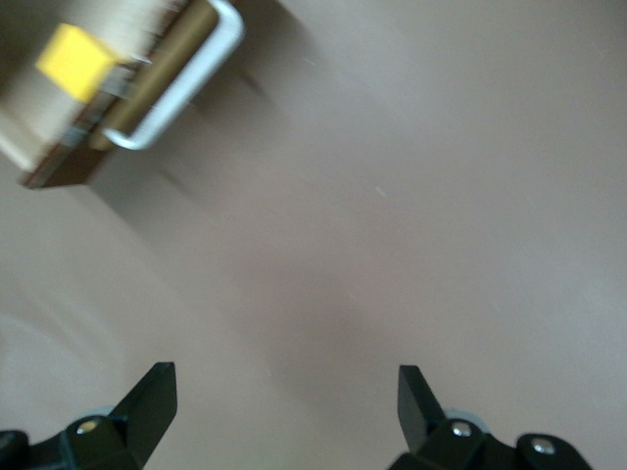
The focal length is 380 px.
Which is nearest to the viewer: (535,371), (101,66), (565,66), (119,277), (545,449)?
(545,449)

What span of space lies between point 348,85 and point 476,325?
14.24 inches

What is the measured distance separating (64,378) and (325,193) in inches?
20.19

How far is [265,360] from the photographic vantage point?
557mm

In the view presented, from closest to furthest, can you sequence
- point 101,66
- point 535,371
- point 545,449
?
point 545,449 < point 101,66 < point 535,371

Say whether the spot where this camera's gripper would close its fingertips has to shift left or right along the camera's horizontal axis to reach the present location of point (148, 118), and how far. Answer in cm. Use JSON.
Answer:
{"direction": "left", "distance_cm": 15.6}

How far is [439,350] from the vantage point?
1.724ft

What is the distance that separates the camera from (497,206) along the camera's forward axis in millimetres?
485

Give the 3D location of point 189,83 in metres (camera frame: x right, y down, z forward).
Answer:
(-0.121, -0.146, 0.361)

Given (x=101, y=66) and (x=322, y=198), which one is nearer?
(x=101, y=66)

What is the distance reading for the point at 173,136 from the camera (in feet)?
1.692

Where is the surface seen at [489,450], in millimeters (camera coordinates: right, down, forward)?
(46, 57, 100)

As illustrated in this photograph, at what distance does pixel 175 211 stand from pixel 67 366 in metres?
0.319

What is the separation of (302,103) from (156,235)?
0.909 ft

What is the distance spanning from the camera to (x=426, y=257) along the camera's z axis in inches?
19.92

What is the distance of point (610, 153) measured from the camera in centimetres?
46.0

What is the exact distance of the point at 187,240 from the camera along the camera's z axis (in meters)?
0.538

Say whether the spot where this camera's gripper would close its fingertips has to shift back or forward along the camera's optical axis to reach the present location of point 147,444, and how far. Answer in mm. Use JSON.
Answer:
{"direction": "back", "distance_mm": 39}

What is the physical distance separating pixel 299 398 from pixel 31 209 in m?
0.486

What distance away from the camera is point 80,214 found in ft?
1.805

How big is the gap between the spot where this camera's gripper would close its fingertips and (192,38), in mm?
319

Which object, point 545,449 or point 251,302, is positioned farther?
point 251,302

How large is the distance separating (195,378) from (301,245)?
0.267 m

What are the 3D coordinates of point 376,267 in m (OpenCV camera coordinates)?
(0.082, 0.042, 0.516)

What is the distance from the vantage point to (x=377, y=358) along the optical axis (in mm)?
537

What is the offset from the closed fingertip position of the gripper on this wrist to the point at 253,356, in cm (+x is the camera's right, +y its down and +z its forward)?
(-8.2, 11.8, 39.4)

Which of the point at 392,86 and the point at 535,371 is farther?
the point at 535,371
